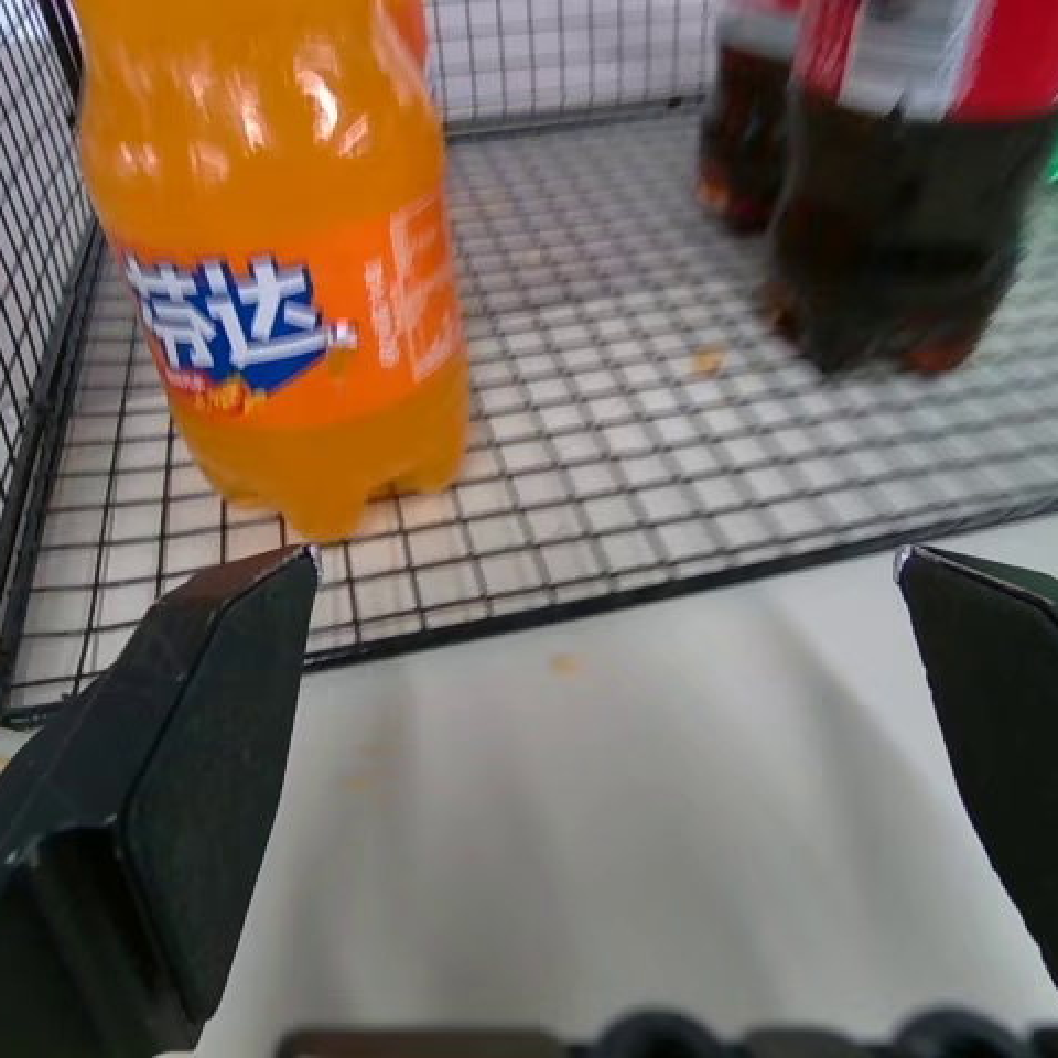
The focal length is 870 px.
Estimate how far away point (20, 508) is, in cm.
19.9
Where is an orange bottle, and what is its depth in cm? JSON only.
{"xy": [263, 148], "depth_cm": 13.8}
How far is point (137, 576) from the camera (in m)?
0.186
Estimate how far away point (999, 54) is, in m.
0.165
